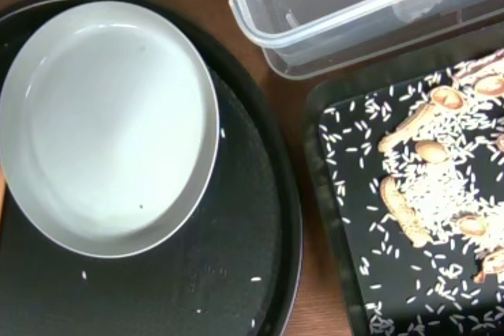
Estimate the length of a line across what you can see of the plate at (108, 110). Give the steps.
True size ≈ 18.9 cm
Edges: (107, 2), (107, 257)
Size in the image = 257 - 2 = 255 px
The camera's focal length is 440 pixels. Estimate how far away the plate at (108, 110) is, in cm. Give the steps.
Distance = focal length * true size / size in the image = 440 * 18.9 / 255 = 32.6 cm
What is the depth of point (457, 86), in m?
0.270
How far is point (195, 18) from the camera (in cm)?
32.1
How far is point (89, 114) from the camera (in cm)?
34.9
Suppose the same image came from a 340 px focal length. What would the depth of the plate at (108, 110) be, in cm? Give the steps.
Distance = focal length * true size / size in the image = 340 * 18.9 / 255 = 25.2 cm
